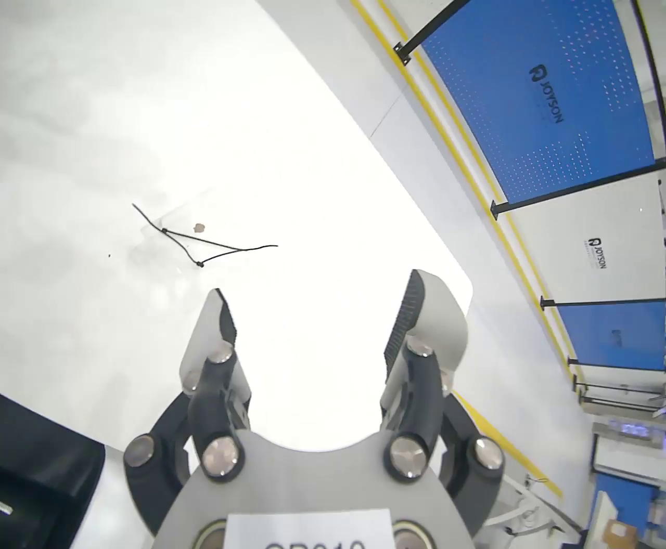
pixel column 528, row 144 observed depth: 67.8 inches
nearer of pixel column 286, row 84 and pixel column 151, row 69: pixel column 151, row 69
camera range to pixel column 360, row 377: 16.7 inches
pixel column 256, row 144 depth (from camera): 14.0 inches
pixel column 76, row 180 or pixel column 310, row 402 nearer camera: pixel column 76, row 180
